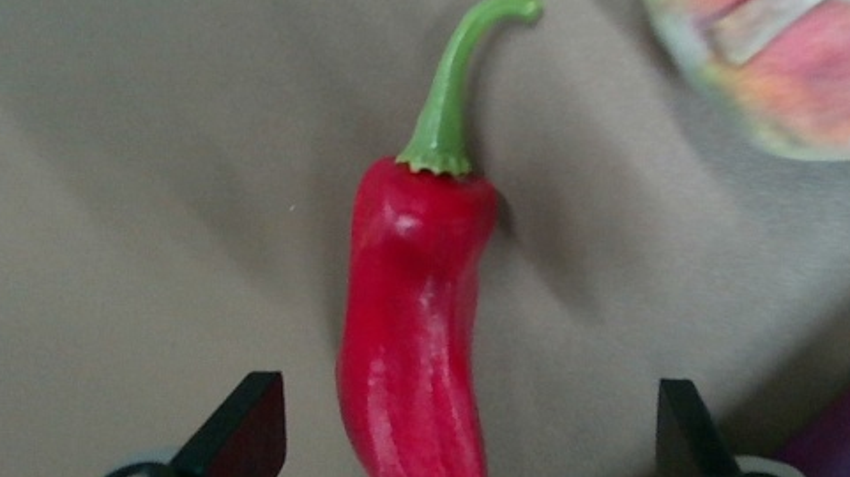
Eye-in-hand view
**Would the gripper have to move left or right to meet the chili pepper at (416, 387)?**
left

